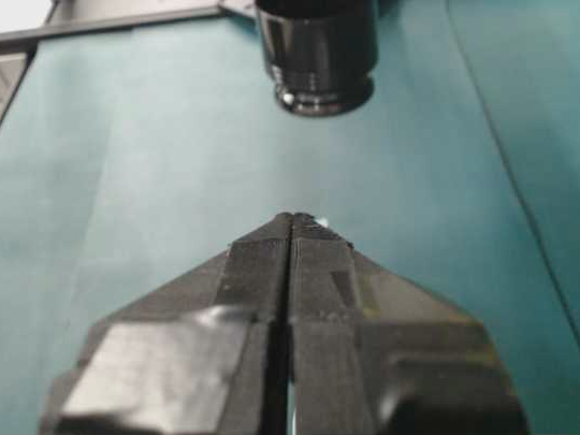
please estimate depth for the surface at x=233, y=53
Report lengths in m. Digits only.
0.74
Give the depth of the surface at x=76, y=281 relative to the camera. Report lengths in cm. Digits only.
51
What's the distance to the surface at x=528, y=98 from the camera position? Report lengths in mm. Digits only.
602
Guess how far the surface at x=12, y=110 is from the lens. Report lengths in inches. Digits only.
28
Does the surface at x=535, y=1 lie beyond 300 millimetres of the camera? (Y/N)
Y
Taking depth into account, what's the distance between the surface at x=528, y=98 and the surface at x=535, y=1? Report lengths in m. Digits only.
0.20
